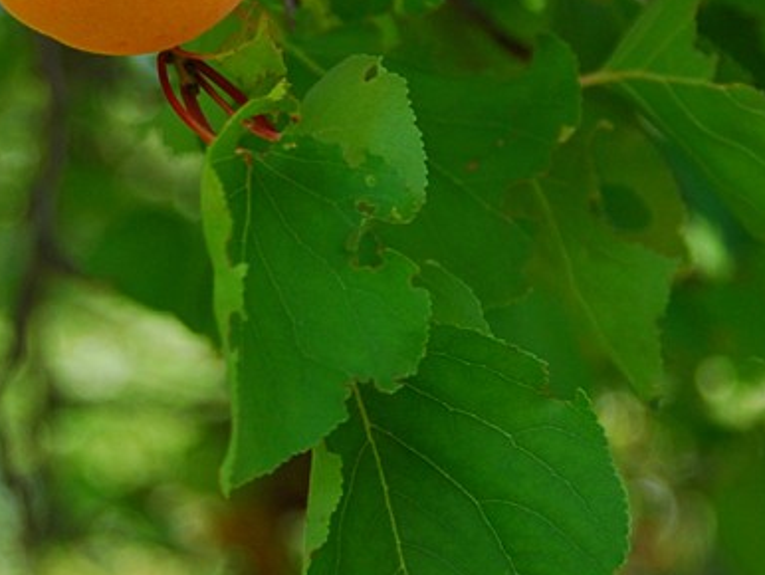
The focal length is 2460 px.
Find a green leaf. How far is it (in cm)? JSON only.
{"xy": [314, 264], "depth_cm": 33.9}
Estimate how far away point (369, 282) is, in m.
0.336
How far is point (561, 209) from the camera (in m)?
0.421
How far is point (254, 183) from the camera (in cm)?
34.6
